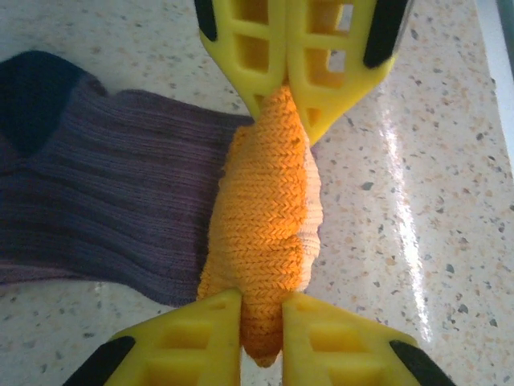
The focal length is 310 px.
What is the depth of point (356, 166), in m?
0.134
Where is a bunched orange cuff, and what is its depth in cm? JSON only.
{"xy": [269, 200], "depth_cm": 8.4}
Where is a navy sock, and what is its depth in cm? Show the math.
Position in the image: (120, 209)
Opposite edges: (66, 277), (126, 90)
Apparent span = √((126 − 66)² + (277 − 90)²) = 196 px
Physical span ≈ 8.0 cm
Distance from the camera = focal length × physical span ÷ apparent span = 310 × 8.0 ÷ 196 = 12.7 cm
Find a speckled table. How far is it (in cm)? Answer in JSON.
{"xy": [418, 160], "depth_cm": 13.4}
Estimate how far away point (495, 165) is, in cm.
13.3
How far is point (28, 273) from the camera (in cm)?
12.1
